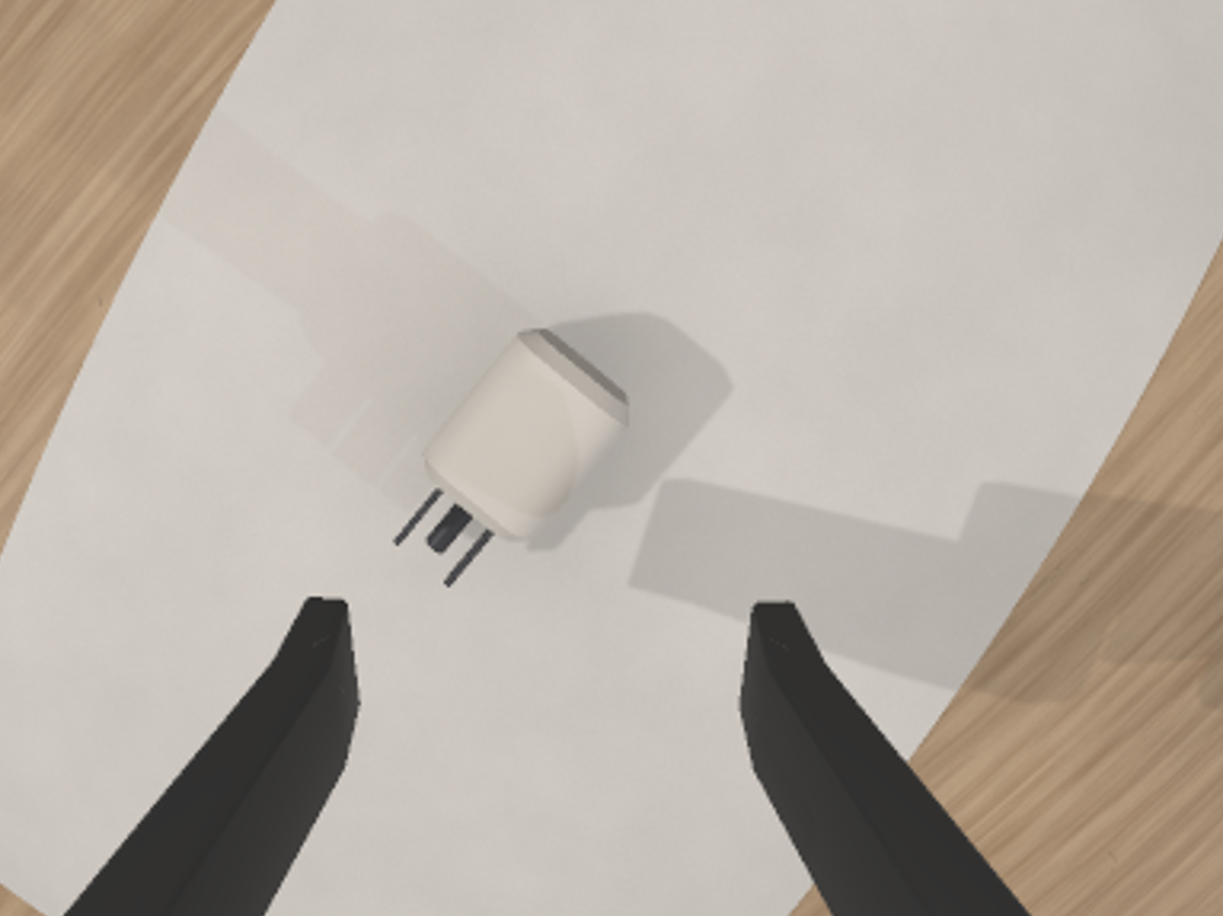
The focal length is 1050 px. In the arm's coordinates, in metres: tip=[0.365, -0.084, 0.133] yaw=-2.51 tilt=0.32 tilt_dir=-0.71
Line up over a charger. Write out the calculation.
Charger: pixel (522, 442)
Going straight down, the gripper lands at: (570, 562)
Gap right in the image ≈ -0.008 m
Gap up in the image ≈ 0.030 m
Image right, in the arm's axes = (cos(yaw), sin(yaw)) = (cos(-2.51), sin(-2.51)) = (-0.807, -0.590)
Image up, in the arm's axes = (-sin(yaw), cos(yaw)) = (0.590, -0.807)
Move = gap right × image right + gap up × image up = -0.008 × (-0.807, -0.590) + 0.030 × (0.590, -0.807) = (0.024, -0.019) m
New position = tip + move = (0.365, -0.084) + (0.024, -0.019) = (0.389, -0.103) m
Length of the move = √(0.024² + (-0.019)²) = 0.031 m
Lined up to begin with (within 0.02 m)? 0.031 ≥ 0.02, so no
